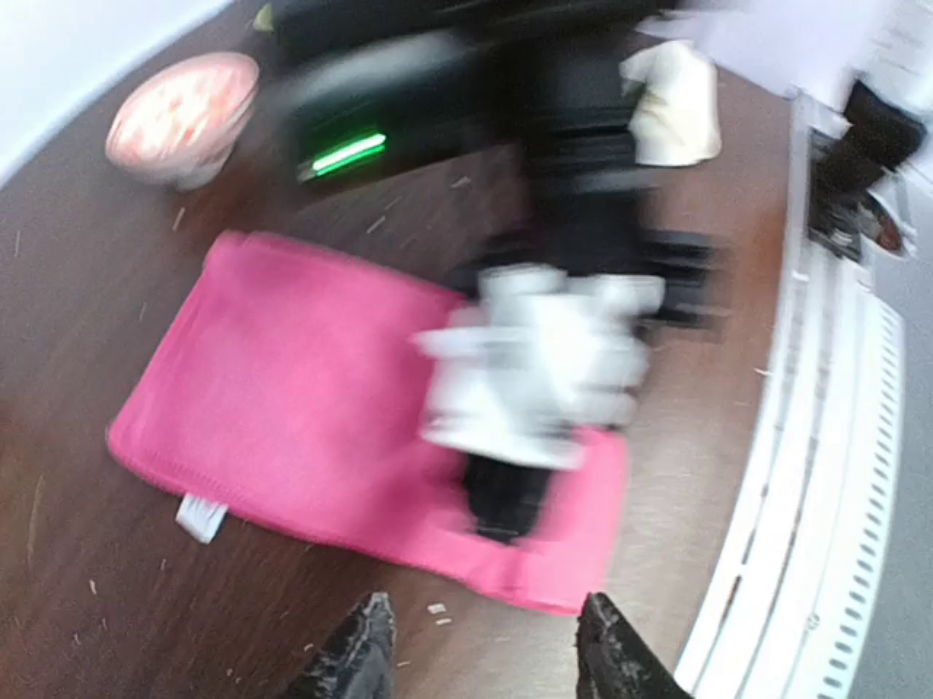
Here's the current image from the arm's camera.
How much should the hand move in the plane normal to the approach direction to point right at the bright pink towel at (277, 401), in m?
You'd move 0.107 m left and 0.029 m down.

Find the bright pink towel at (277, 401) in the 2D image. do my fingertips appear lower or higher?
The fingertips are lower in the 2D image.

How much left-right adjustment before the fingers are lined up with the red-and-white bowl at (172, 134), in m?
Approximately 0.252 m left.

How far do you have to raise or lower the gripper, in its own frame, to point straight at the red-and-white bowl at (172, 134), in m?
Shift 0.127 m up.

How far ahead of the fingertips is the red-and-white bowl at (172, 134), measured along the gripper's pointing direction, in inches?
The red-and-white bowl at (172, 134): 11.7 in.

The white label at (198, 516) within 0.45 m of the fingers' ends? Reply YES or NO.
YES

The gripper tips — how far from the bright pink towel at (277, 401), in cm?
Close to 18.3 cm.

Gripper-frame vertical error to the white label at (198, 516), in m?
The gripper should go 0.076 m down.

